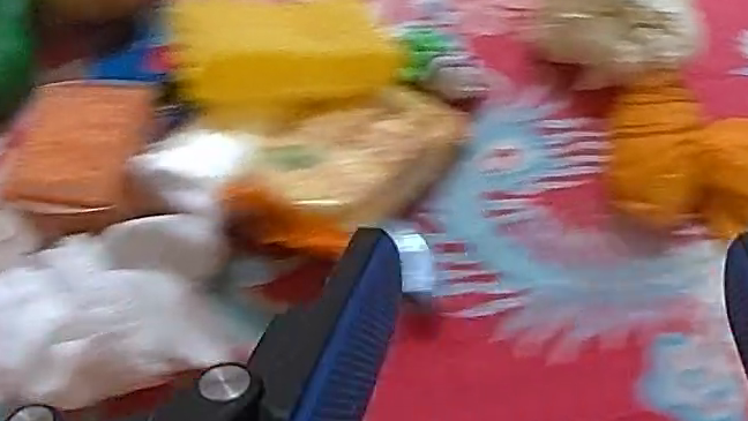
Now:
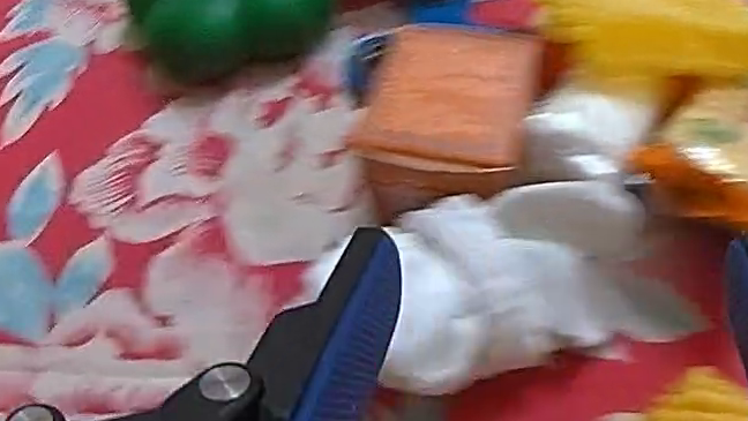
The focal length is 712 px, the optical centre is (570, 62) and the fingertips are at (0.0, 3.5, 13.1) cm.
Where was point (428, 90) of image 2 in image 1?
[58, 142]
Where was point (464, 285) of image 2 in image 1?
[66, 313]
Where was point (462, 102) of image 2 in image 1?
[80, 150]
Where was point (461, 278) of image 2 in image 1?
[67, 307]
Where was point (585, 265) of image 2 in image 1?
[192, 291]
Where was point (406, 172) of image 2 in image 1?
[44, 216]
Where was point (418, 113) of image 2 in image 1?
[48, 164]
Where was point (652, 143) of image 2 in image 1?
[242, 174]
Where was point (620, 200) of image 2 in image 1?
[201, 230]
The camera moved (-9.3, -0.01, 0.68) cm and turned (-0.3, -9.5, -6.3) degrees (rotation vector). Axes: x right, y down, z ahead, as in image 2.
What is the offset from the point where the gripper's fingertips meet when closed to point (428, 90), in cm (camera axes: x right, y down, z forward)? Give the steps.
Match in image 1: (58, 142)
Lens distortion: too large to triangulate
Depth by eye: about 20.2 cm
Right of the camera = (x - centre x) * depth / focal length = (428 - 570) * 20.2 / 712 = -4.0 cm
Down from the camera = (y - centre y) * depth / focal length = (90 - 62) * 20.2 / 712 = 0.8 cm
Offset = (right, down, depth) - fingertips = (-4.0, 0.8, 20.2) - (0.0, 3.5, 13.1) = (-4.0, -2.7, 7.1) cm
Would the fingertips close on that exact spot? no
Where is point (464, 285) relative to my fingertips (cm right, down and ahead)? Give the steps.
Match in image 1: (66, 313)
Lens distortion: too large to triangulate
Depth by eye: about 16.8 cm
Right of the camera: about -2.6 cm
Down from the camera: about 5.5 cm
Offset = (right, down, depth) - fingertips = (-2.6, 5.5, 16.8) - (0.0, 3.5, 13.1) = (-2.6, 2.0, 3.7) cm
Would the fingertips close on that exact spot? no
